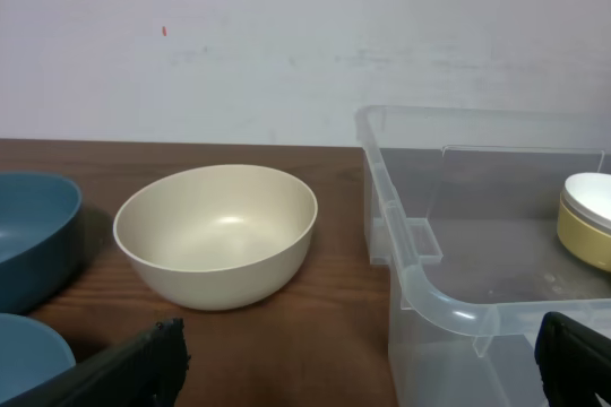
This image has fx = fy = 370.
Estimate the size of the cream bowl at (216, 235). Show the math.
Actual size: about 14.1 cm
Opposite edges: (114, 237), (310, 237)
Size in the image = 310 - 114 = 196 px
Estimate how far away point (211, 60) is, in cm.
52.6
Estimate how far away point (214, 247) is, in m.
0.358
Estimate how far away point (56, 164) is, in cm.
49.2
